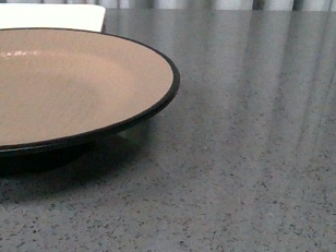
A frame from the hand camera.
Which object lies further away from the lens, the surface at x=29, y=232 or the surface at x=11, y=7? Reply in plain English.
The surface at x=11, y=7 is farther.
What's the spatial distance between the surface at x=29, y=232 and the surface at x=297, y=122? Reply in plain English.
approx 22.6 cm
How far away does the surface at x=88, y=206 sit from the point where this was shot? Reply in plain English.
Somewhere near 23.5 cm.
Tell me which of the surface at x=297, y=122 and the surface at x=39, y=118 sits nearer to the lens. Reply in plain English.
The surface at x=39, y=118, by the look of it.
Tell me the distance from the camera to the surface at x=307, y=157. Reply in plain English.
I'd say 30.0 cm.
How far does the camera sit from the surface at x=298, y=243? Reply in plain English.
I'd estimate 21.9 cm.
